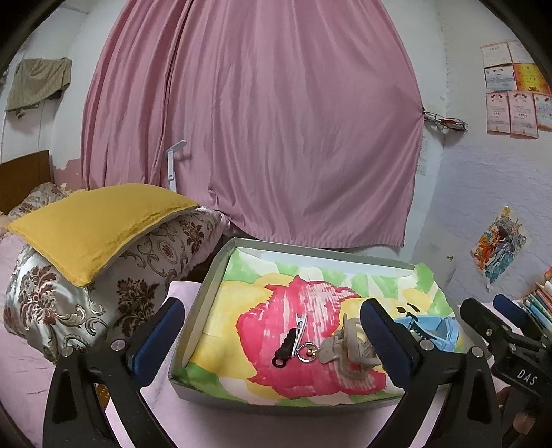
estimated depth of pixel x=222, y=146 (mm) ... 1120
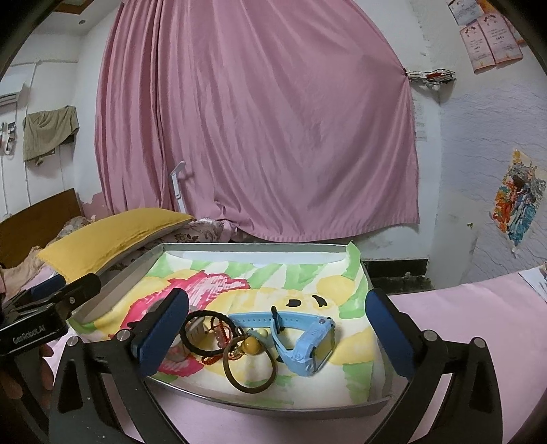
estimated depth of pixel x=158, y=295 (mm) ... 262
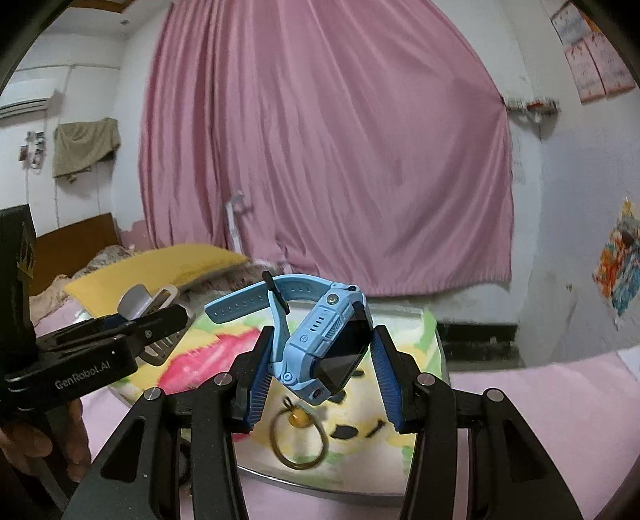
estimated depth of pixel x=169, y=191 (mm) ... 1450
